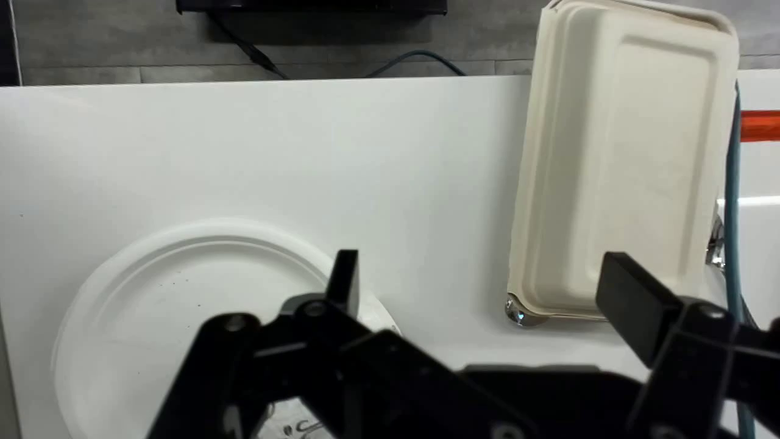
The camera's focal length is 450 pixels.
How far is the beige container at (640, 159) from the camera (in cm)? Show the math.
True span ≈ 14.1 cm
Edges: (522, 154), (724, 180)
Span in the image = sqrt((724 - 522)^2 + (180 - 154)^2) = 204 px
Distance from the camera = focal length * true span / span in the image = 450 * 14.1 / 204 = 31.1 cm
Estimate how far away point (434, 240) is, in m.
0.362
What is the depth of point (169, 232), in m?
0.323
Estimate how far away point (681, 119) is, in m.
0.304
